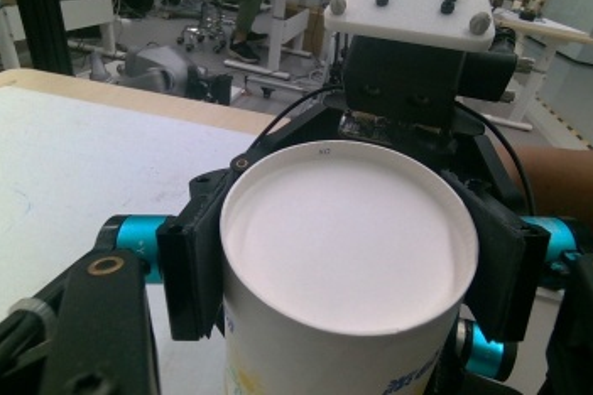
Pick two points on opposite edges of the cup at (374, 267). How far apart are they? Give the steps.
Actual size ≈ 5.1 cm
Opposite edges: (225, 267), (475, 267)
Size in the image = 475 − 225 = 250 px
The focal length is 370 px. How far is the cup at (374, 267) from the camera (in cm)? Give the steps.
Depth = focal length × actual size ÷ size in the image = 370 × 5.1 ÷ 250 = 7.5 cm
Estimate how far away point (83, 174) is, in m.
0.349
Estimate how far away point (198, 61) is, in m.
2.589
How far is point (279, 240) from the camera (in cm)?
8.2
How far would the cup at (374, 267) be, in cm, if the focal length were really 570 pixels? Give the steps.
Depth = focal length × actual size ÷ size in the image = 570 × 5.1 ÷ 250 = 11.6 cm
